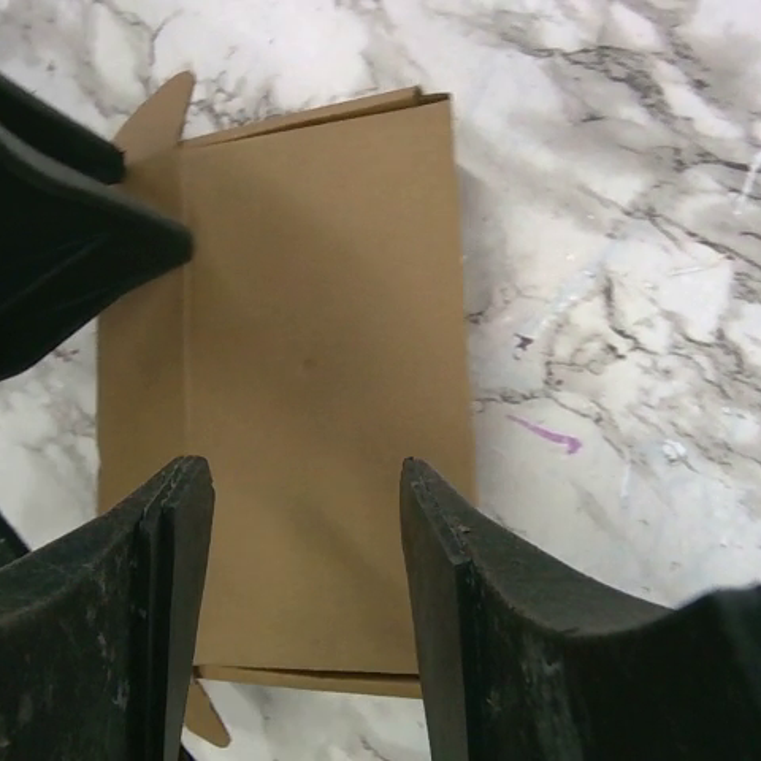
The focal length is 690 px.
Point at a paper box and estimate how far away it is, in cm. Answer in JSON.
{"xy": [282, 355], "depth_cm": 21.8}
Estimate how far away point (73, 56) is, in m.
0.321
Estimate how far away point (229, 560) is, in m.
0.217
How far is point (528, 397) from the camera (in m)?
0.246
